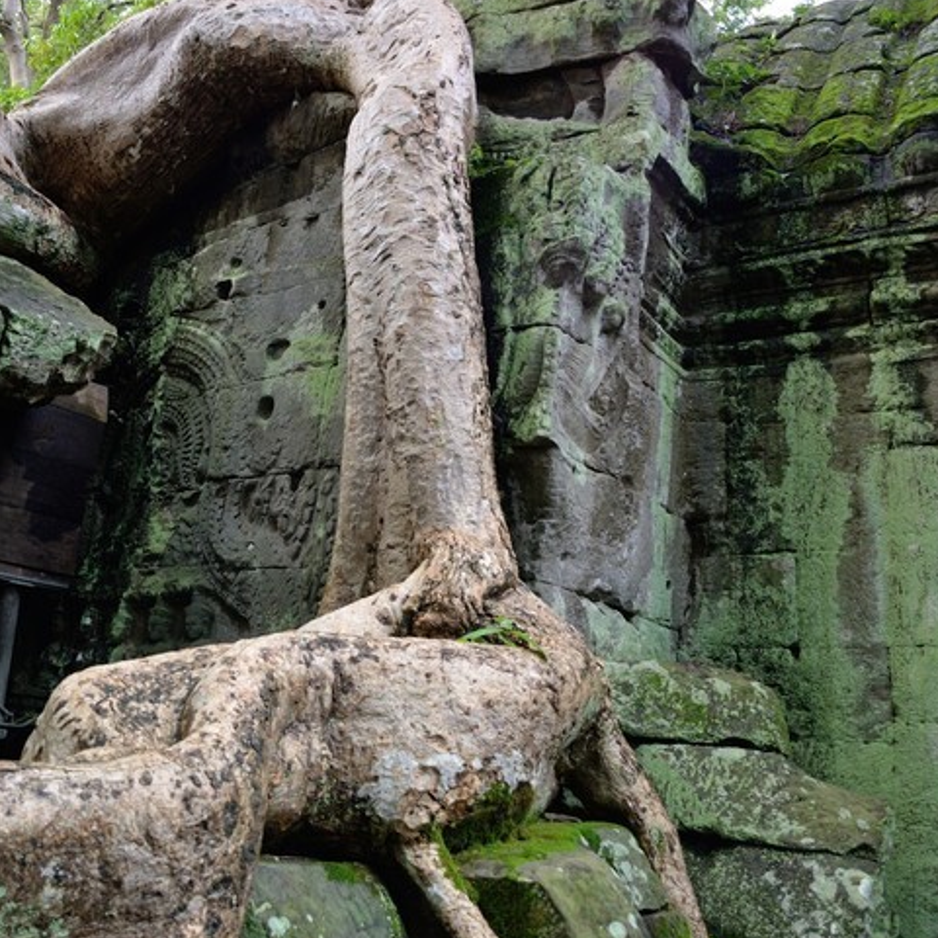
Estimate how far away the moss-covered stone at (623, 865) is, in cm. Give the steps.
Edges: (596, 821), (663, 910)
Real size ≈ 24.9 cm
Apparent size = √((663 - 596)² + (910 - 821)²) = 111 px
Focal length ≈ 1190 px
Depth = focal length · real size / apparent size = 1190 · 24.9 / 111 = 266.9 cm
